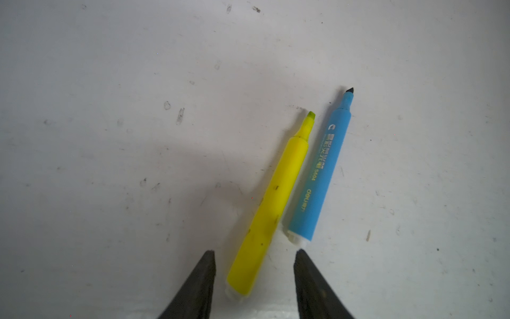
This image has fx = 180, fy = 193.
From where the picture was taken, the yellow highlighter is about 11.0 cm away.
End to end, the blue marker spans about 11.7 cm.
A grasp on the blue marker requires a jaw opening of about 1.4 cm.
